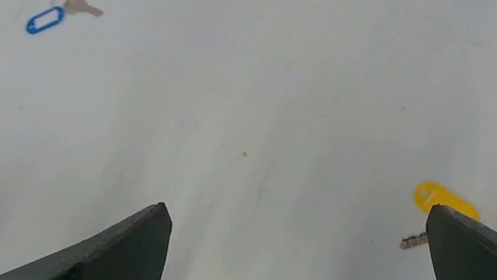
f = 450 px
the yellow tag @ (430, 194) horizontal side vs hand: right
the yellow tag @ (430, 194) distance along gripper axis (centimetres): 10.5
